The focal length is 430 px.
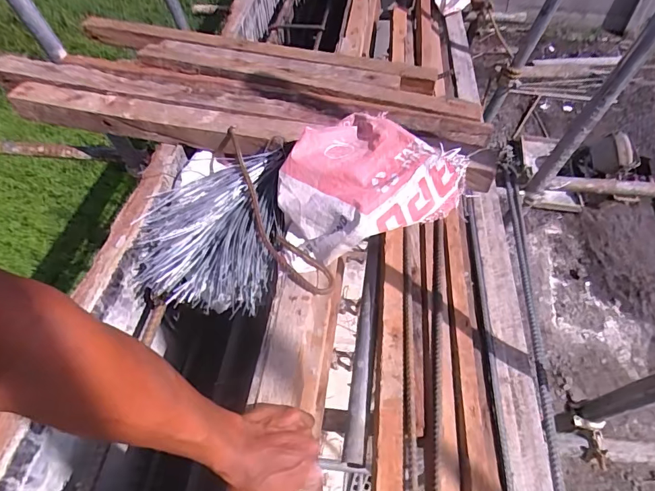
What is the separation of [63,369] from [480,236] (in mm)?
1020

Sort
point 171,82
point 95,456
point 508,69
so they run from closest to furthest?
point 95,456 → point 171,82 → point 508,69

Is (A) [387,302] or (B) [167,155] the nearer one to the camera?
(B) [167,155]

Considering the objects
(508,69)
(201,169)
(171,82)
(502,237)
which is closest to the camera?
(201,169)

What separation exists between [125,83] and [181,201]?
0.991ft

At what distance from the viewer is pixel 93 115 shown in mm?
778

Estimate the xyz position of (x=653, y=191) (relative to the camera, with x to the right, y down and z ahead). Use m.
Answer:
(0.995, -0.164, 1.249)

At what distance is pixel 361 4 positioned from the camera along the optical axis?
1.084 meters

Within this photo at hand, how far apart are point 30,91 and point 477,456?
106.4 cm

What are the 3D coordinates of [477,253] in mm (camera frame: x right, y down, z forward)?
(389, 21, 1083)

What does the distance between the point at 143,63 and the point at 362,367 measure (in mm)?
769

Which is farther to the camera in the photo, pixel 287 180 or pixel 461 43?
pixel 461 43

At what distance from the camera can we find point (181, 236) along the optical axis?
638mm

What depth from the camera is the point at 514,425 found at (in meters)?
0.843

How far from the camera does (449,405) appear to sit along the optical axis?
0.843 m

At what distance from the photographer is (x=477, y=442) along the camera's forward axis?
2.647 ft

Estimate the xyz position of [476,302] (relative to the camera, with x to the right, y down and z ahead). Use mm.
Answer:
(362, 137, 1012)

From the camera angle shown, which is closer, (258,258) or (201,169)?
(258,258)

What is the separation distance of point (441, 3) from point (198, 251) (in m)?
1.574

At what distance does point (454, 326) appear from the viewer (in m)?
0.941

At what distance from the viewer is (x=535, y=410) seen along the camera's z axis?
85.4cm

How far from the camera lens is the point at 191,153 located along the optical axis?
0.789m

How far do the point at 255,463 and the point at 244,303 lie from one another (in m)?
0.236
